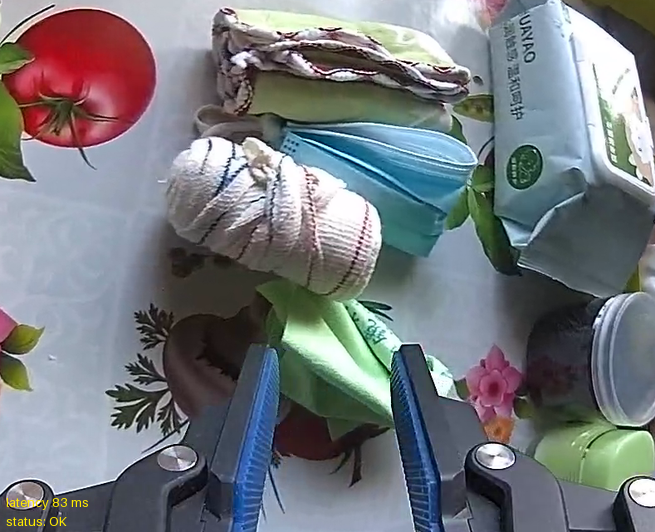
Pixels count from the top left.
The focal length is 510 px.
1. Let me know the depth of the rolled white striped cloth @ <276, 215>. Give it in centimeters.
Roughly 17.1 centimeters from the viewpoint.
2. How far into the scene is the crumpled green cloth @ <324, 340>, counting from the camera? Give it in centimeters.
The camera is 19.6 centimeters from the crumpled green cloth @ <324, 340>.
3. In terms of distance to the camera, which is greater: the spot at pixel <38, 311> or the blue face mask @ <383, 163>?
the blue face mask @ <383, 163>
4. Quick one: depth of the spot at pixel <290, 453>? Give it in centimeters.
The depth is 20.5 centimeters.
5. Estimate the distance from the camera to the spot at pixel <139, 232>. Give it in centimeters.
I'd estimate 19.2 centimeters.
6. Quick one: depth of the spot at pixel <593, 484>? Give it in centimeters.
20.8 centimeters from the camera.
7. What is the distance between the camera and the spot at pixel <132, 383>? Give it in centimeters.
Its depth is about 18.3 centimeters.
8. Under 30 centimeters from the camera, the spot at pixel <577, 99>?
yep
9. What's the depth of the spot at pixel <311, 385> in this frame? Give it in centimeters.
Approximately 19.6 centimeters.
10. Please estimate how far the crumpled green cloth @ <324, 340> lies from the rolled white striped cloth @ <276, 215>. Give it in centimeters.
The distance is about 5.5 centimeters.
